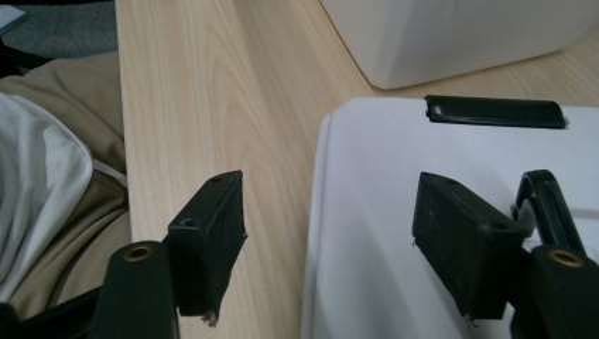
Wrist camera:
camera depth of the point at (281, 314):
14 cm
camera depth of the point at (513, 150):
15 cm
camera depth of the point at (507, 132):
15 cm
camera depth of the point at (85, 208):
27 cm
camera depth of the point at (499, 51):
19 cm
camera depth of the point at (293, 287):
15 cm
